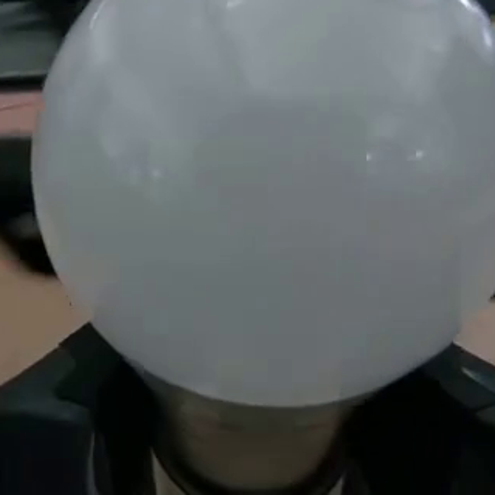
The globe seen at (280, 186) lies roughly 5.5 centimetres from the fingertips.
